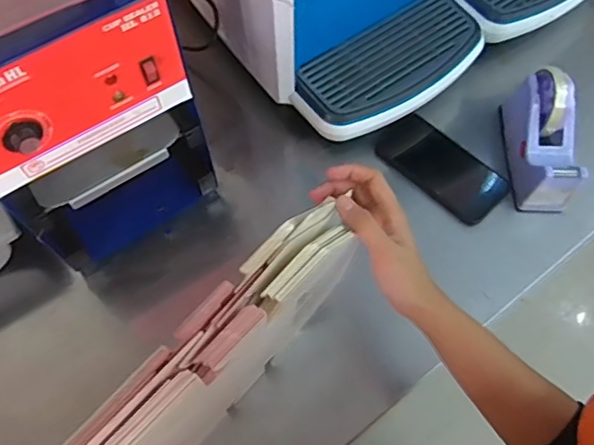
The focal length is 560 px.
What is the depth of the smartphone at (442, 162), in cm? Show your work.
Opposite edges: (388, 127), (492, 209)
Real span parallel to the image plane ≈ 17.4 cm
Span in the image = sqrt((492 - 388)^2 + (209 - 127)^2) = 132 px
Distance = focal length * real span / span in the image = 560 * 17.4 / 132 = 73.8 cm
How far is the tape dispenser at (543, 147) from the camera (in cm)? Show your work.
Opposite edges: (537, 70), (557, 212)
Real span parallel to the image plane ≈ 17.9 cm
Span in the image = sqrt((557 - 537)^2 + (212 - 70)^2) = 143 px
Distance = focal length * real span / span in the image = 560 * 17.9 / 143 = 70.1 cm
